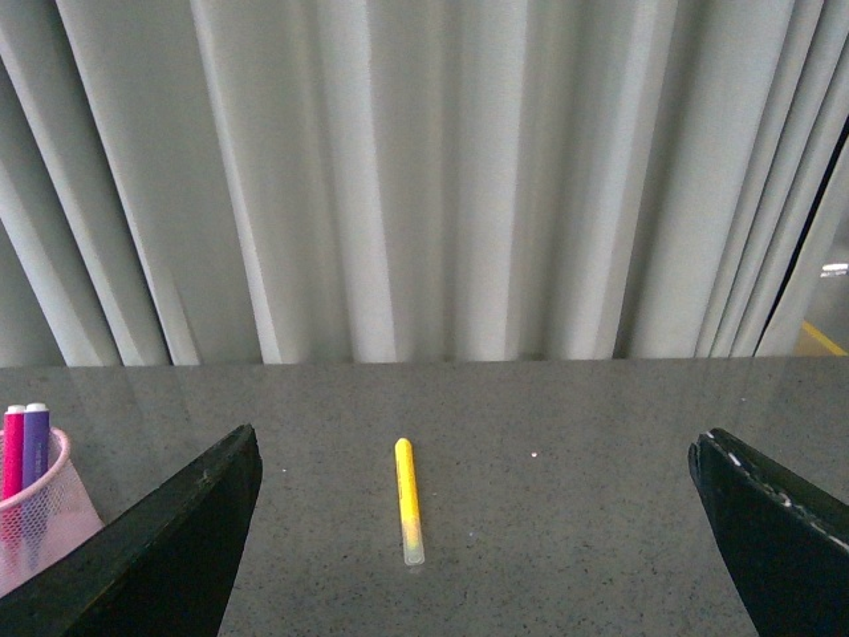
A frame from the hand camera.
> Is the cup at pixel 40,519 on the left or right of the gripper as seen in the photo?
left
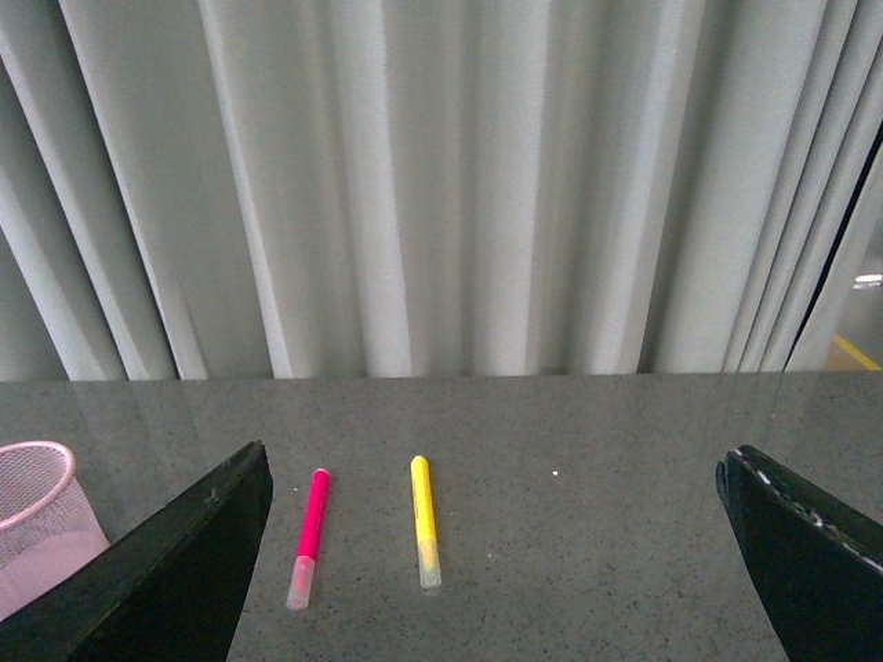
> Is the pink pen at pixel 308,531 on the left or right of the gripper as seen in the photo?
left
